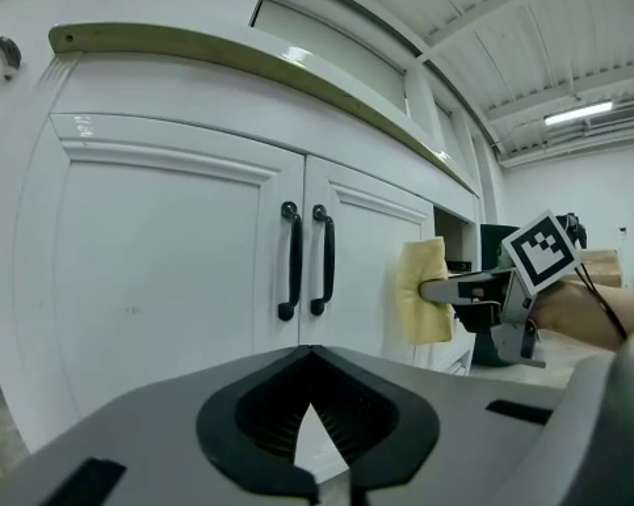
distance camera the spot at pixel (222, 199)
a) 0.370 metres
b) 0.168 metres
b
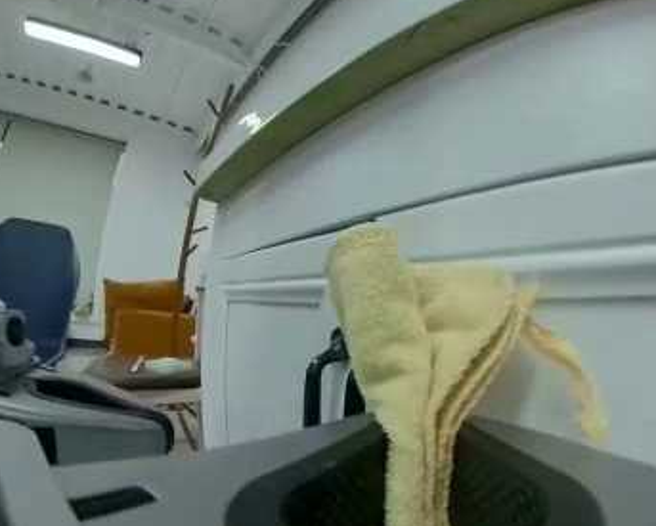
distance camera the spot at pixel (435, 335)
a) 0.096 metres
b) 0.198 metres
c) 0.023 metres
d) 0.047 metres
a
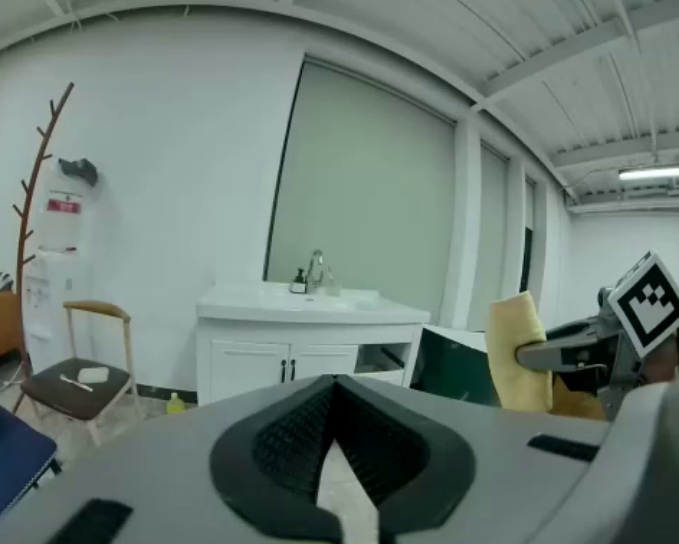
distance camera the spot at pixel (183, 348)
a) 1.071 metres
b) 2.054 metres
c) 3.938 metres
a
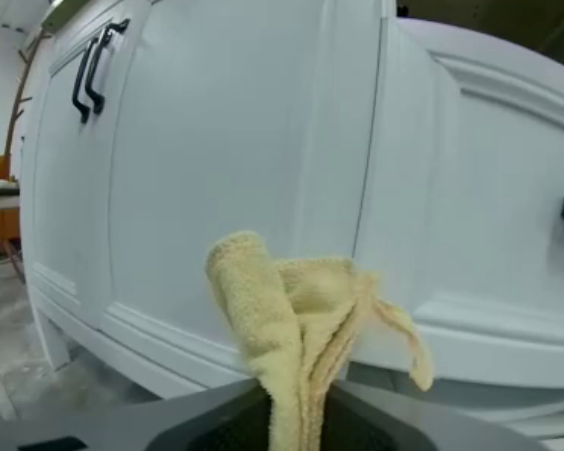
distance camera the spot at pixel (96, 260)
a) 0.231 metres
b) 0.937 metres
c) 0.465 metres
a
